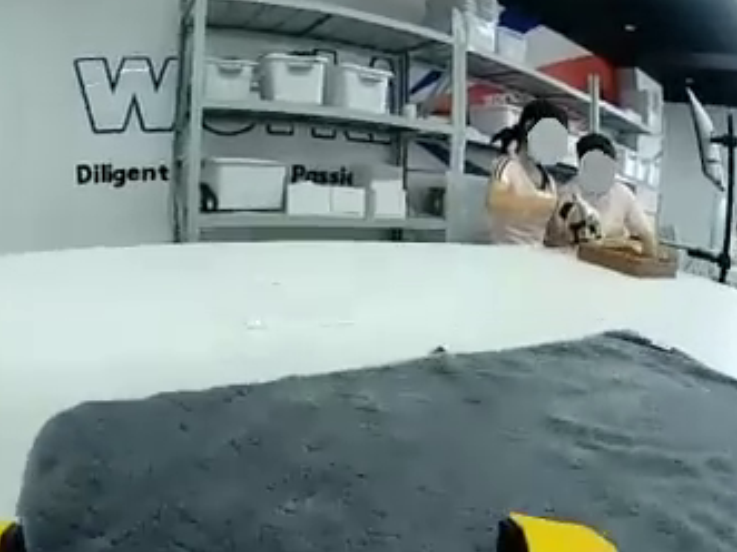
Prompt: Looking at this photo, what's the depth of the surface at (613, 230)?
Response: Roughly 83.9 inches.

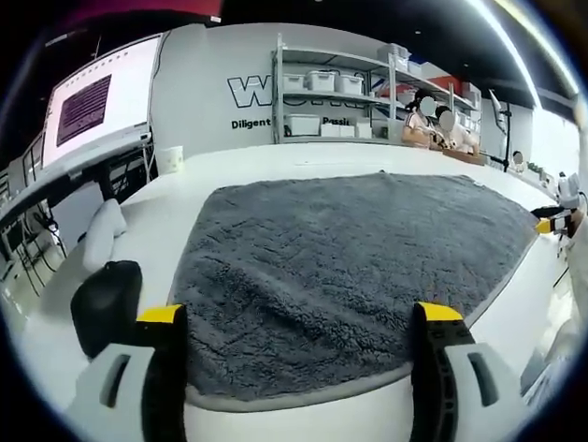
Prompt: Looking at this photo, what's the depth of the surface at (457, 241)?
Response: Roughly 6.5 inches.

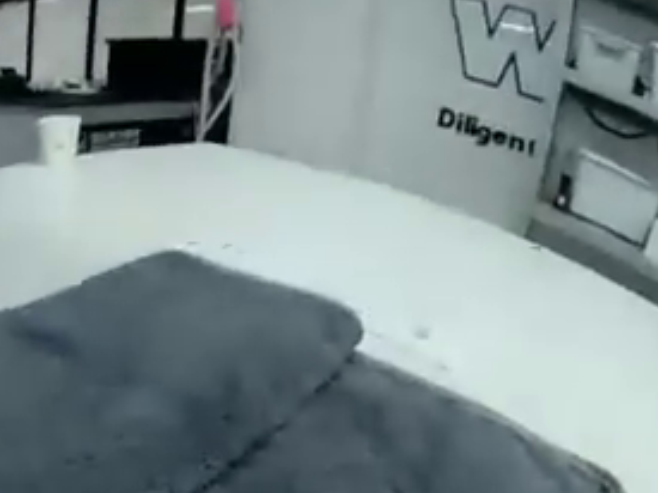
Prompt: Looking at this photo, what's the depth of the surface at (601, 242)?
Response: Roughly 73.2 inches.

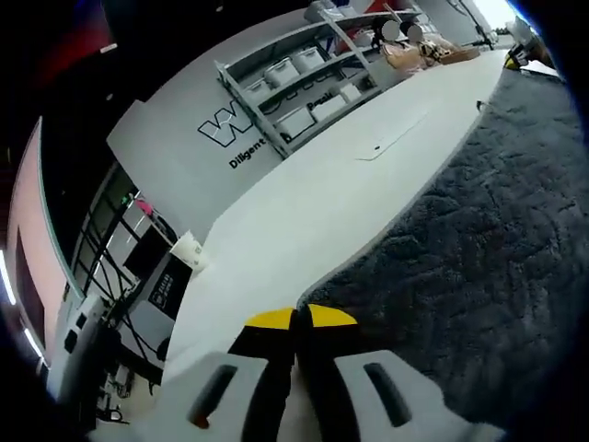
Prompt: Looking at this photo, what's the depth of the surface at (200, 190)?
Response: Roughly 88.5 inches.

